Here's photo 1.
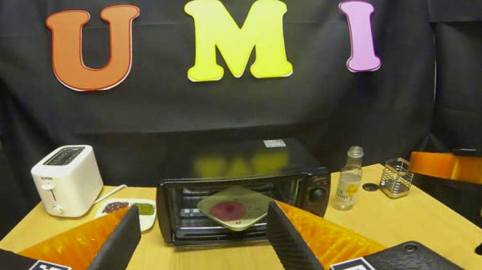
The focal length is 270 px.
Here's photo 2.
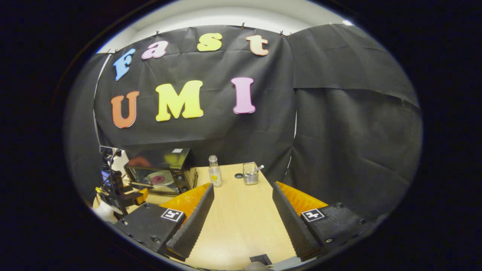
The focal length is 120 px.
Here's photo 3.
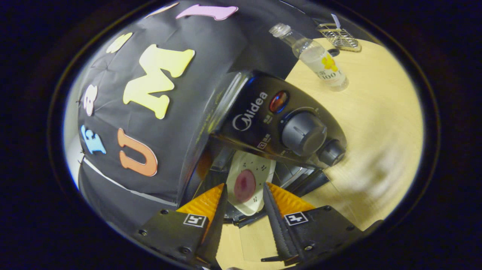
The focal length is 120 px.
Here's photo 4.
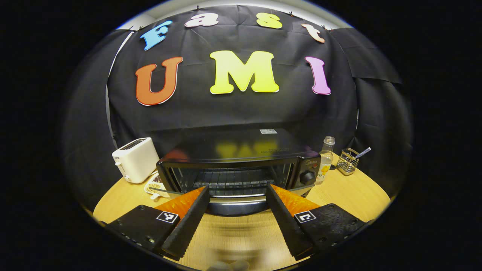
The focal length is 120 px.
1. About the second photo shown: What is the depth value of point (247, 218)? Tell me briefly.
36.7 cm.
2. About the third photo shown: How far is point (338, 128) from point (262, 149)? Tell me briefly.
Around 10.1 cm.
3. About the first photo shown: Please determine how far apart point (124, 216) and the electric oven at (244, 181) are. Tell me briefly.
Around 33.5 cm.
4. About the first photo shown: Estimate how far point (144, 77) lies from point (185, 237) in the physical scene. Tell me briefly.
Roughly 51.0 cm in a straight line.
